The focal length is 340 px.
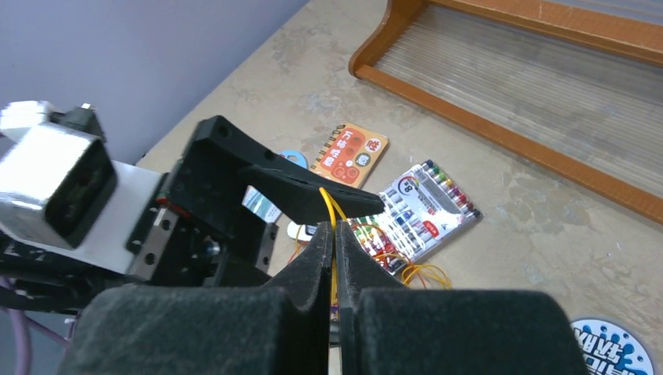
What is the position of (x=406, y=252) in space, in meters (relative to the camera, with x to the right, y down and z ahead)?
(0.078, 0.068, 0.388)

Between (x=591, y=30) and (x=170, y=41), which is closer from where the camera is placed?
(x=591, y=30)

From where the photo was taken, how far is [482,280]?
0.357 metres

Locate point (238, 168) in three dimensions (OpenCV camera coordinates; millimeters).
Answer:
(-62, -15, 212)

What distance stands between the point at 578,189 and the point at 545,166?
1.70 inches

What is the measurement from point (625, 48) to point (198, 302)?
1.090 feet

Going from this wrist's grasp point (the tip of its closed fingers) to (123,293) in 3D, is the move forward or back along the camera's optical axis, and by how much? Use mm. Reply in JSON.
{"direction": "back", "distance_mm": 115}

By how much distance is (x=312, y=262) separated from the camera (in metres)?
0.095

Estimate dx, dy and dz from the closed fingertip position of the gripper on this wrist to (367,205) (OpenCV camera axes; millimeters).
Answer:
(21, -7, 70)

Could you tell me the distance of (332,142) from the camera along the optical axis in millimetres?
492

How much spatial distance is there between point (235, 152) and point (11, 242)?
12.3 cm

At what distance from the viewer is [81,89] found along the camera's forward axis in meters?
0.575

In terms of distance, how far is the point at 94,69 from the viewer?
57.0cm

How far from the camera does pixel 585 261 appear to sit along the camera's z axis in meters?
0.330

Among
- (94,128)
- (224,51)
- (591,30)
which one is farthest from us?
(224,51)

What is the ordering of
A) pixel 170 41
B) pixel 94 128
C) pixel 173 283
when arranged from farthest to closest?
pixel 170 41, pixel 173 283, pixel 94 128

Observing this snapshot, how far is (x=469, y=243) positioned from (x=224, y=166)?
28.2cm

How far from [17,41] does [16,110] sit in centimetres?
52.6

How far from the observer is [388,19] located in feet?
1.671

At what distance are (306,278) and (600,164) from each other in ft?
1.325

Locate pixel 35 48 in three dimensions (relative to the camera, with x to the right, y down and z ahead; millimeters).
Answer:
(-459, -219, 510)

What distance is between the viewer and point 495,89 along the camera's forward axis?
0.440 metres

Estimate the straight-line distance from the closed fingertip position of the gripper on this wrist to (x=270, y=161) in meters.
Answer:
0.085

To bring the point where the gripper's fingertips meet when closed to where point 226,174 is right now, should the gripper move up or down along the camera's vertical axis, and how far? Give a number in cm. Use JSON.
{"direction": "up", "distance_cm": 2.7}

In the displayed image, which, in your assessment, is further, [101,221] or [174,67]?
[174,67]

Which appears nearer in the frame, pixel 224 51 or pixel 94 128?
pixel 94 128

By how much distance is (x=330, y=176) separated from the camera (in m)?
0.469
